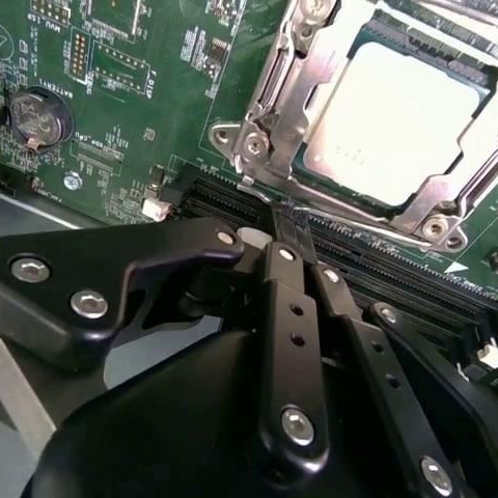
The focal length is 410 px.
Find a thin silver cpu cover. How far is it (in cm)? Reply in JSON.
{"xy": [396, 114], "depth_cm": 12.2}
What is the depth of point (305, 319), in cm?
9.5
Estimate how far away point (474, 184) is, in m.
0.133
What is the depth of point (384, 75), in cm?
11.6
